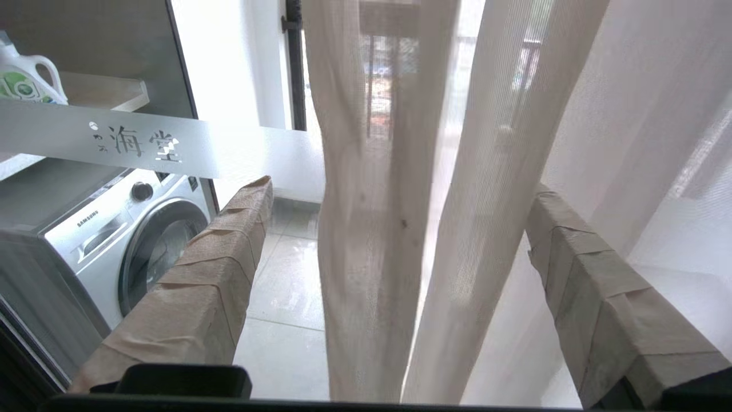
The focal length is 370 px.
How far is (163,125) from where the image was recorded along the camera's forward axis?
1.294 feet

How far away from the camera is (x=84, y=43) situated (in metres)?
1.225

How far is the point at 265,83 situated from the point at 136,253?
3.600 ft

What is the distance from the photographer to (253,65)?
1785 mm

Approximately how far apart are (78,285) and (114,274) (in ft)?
0.315

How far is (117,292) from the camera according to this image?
1.065m

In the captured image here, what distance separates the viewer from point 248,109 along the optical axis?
1.807m

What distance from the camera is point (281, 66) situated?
5.971 ft

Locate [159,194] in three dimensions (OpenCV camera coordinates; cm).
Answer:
(-67.1, -5.7, 118.9)

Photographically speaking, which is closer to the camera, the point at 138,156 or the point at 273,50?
the point at 138,156

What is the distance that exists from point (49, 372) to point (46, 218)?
363mm

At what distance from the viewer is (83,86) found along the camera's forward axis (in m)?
1.284

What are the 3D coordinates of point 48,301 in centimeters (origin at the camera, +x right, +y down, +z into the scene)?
(-79.7, 22.1, 91.8)

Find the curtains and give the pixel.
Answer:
(371, 229)

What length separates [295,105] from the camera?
2.015m

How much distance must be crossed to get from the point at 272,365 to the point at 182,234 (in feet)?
2.061

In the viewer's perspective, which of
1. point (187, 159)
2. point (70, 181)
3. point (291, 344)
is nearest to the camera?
point (187, 159)

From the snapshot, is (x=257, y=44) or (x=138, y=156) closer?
(x=138, y=156)
